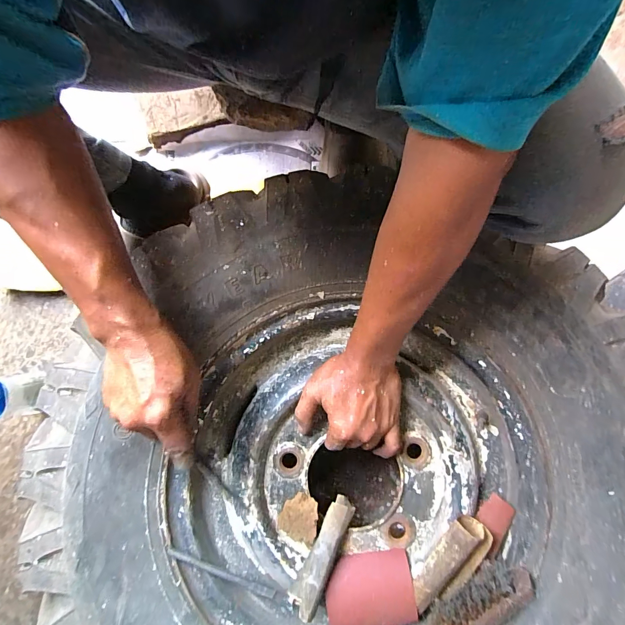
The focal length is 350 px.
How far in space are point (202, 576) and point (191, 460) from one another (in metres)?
0.167

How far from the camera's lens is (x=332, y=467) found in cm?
58.2

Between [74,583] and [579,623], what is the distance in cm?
52.2

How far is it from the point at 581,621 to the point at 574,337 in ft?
0.944

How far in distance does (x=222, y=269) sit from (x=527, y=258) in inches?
14.05

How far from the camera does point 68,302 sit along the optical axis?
637 millimetres

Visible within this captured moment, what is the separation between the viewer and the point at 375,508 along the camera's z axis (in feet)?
1.833

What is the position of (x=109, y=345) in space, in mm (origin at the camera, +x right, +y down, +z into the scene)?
(-184, 30, 324)

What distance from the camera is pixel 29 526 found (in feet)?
1.354

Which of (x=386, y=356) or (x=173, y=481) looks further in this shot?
(x=173, y=481)

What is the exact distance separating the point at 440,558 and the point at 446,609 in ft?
0.154

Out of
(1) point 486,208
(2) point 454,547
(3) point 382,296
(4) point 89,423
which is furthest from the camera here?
(4) point 89,423

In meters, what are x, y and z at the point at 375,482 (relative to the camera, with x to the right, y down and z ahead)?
(0.103, 0.276, 0.569)

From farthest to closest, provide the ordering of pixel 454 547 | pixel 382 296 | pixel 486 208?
pixel 454 547 > pixel 382 296 > pixel 486 208

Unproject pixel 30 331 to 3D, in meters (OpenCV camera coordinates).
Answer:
(-0.498, 0.032, 0.633)

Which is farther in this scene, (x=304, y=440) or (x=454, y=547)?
(x=304, y=440)

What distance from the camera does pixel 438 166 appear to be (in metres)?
0.230

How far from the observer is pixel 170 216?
0.549 meters

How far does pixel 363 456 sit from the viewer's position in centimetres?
58.6

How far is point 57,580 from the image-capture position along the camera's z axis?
0.386 metres

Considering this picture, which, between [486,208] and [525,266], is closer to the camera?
[486,208]

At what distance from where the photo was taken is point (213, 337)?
42.3cm

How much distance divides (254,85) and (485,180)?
306mm
